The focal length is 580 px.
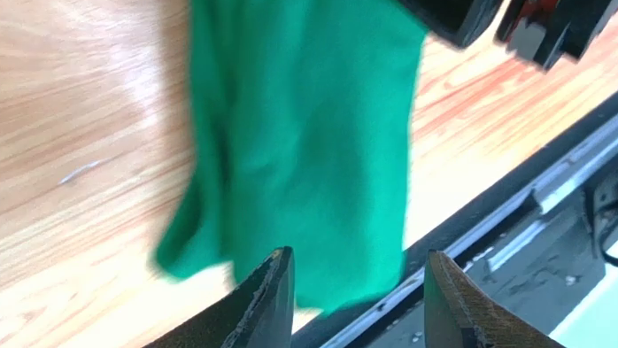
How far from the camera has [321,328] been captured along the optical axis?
11.47 inches

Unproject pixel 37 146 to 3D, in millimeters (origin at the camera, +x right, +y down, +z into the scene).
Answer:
(-84, -8, 187)

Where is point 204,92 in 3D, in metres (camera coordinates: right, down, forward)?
(-0.037, -0.029, 0.209)

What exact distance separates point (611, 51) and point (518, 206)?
0.119 m

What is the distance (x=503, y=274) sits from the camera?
35.9cm

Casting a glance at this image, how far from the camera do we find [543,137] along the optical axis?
34.5cm

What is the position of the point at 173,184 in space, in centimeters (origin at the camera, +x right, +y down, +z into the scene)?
(-4.9, 0.4, 21.7)

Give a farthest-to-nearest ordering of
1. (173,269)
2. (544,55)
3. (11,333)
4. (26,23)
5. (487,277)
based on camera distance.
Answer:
1. (487,277)
2. (173,269)
3. (11,333)
4. (26,23)
5. (544,55)

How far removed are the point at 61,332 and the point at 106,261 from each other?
1.14 inches

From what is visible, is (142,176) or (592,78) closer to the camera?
(142,176)

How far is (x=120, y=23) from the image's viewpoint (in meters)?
0.190

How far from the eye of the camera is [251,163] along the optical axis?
0.699 feet

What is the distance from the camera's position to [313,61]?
207 millimetres

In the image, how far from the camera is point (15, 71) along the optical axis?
17.8 cm

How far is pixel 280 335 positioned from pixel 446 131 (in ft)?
0.663

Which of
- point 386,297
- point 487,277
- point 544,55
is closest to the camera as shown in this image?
point 544,55

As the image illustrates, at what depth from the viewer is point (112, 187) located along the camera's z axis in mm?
204

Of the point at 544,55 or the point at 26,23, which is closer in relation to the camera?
the point at 544,55

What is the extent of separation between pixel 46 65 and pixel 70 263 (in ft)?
0.220

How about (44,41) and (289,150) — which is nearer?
(44,41)

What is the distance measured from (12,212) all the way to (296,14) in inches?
4.37

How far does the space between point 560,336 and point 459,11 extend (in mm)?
362

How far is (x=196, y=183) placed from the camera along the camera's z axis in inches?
8.71
